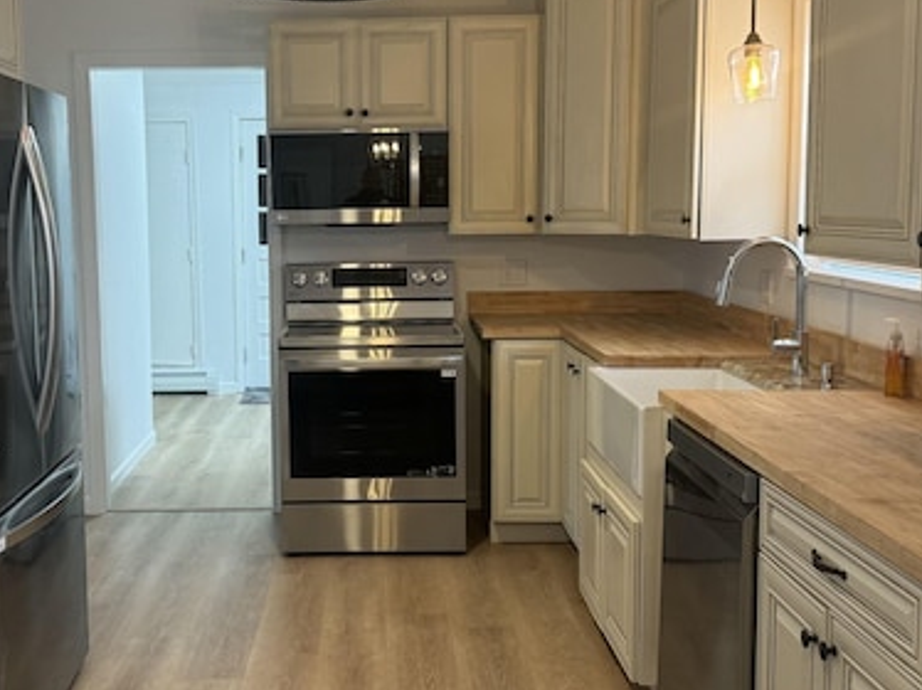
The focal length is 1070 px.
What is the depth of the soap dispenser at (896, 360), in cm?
275.0
